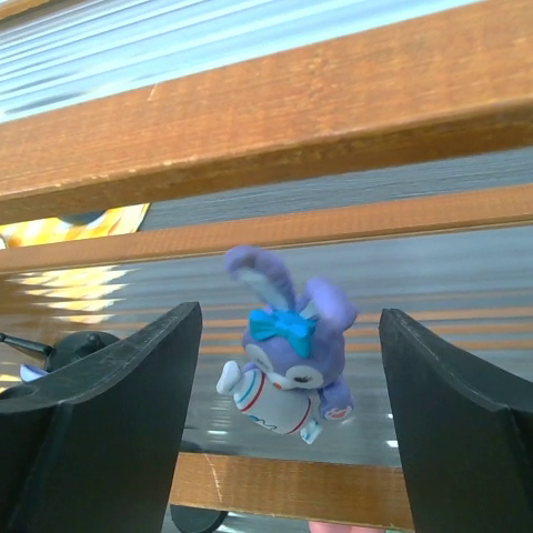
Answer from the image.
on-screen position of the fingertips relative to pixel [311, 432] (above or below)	above
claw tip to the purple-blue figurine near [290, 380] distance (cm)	2.1
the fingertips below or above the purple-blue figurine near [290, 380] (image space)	above
